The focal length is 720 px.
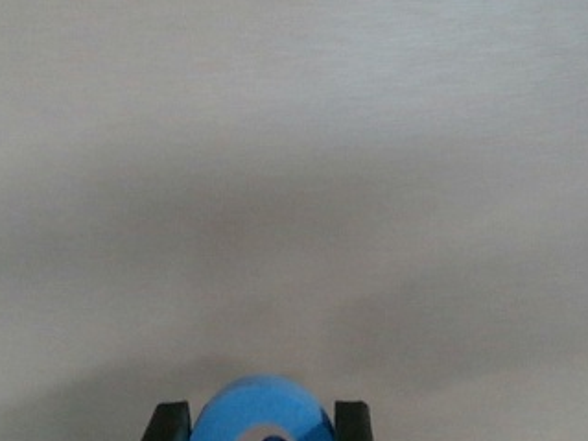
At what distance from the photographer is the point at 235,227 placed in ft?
0.66

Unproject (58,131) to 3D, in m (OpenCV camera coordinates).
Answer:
(-0.065, -0.025, 0.197)

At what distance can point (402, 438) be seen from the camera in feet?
0.68

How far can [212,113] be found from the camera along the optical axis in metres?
0.20

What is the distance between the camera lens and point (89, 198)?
20.0 centimetres

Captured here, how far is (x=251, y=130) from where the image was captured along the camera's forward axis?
196 millimetres

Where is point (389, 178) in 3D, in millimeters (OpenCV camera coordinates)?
(26, -12, 196)

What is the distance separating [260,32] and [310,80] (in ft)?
0.06

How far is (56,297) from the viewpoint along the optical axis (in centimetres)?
20.4

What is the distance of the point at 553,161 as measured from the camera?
0.19 meters

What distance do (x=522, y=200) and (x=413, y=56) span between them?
0.164 feet

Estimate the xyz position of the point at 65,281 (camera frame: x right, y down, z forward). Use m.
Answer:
(-0.064, 0.017, 0.203)

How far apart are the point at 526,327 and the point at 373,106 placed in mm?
76

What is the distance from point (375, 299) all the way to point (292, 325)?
24 millimetres

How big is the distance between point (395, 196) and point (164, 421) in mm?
86

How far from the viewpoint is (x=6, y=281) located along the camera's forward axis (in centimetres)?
20.4

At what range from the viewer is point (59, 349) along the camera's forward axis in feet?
0.68

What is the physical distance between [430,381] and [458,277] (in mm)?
31
